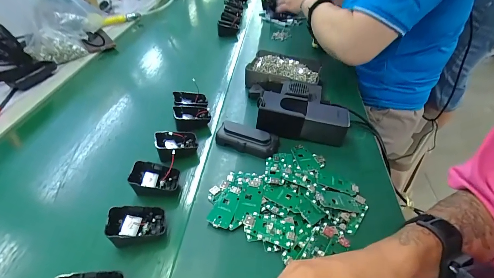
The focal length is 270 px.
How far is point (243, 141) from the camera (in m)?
0.453
